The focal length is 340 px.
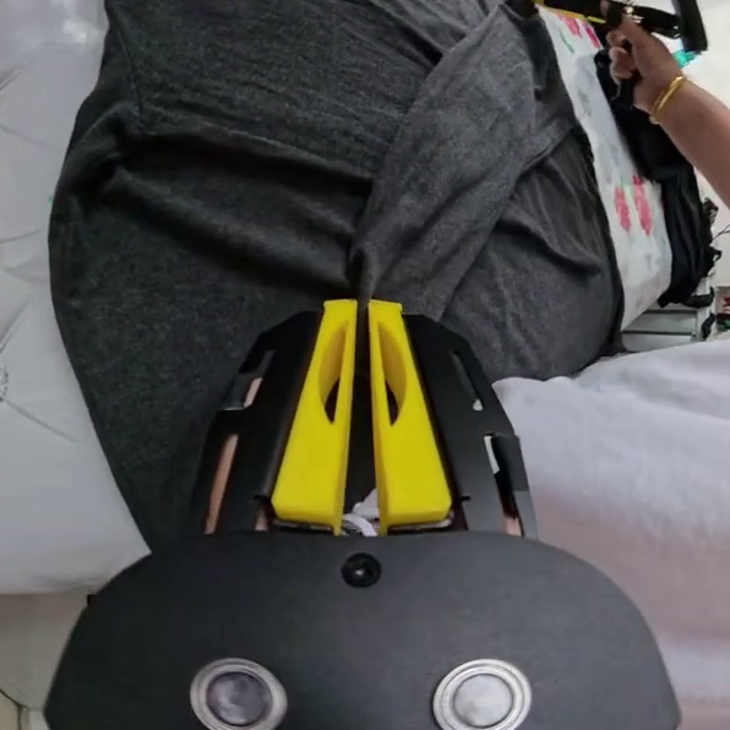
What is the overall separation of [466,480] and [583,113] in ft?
1.838

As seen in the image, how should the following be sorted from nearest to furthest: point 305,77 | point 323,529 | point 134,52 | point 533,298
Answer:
1. point 323,529
2. point 134,52
3. point 305,77
4. point 533,298

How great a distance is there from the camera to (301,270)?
17.3 centimetres

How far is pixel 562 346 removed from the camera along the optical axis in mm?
321

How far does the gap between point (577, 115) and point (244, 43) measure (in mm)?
454

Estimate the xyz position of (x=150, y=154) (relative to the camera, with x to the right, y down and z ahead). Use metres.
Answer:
(-0.103, -0.094, 0.123)

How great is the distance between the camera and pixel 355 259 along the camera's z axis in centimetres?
18.3

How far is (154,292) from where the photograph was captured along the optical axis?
5.56 inches

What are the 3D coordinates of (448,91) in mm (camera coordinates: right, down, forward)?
(64, -202, 200)

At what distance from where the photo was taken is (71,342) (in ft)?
0.397

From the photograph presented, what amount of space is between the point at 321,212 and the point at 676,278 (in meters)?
1.010

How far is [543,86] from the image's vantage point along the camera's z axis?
26.4cm

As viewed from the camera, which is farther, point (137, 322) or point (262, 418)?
point (137, 322)

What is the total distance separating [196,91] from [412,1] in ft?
0.703

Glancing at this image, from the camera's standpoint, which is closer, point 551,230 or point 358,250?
point 358,250

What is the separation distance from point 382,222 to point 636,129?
0.678m

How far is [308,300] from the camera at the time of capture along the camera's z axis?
17.9cm

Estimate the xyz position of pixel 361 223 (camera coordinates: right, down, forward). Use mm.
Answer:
(-2, -80, 185)

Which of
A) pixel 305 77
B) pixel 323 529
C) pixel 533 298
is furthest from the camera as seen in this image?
pixel 533 298

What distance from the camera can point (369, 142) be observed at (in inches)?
7.06

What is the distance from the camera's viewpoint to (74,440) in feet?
0.421

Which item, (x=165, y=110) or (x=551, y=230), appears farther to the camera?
(x=551, y=230)

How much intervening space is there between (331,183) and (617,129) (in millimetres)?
653
